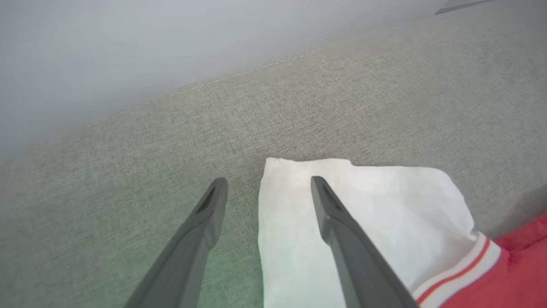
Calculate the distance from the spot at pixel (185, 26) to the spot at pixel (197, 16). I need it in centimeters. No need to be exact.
About 2 centimeters
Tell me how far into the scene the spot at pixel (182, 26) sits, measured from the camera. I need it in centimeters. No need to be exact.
About 22 centimeters
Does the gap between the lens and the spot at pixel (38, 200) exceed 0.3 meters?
Nope
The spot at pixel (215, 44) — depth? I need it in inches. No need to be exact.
About 10 inches
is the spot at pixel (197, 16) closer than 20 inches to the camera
Yep
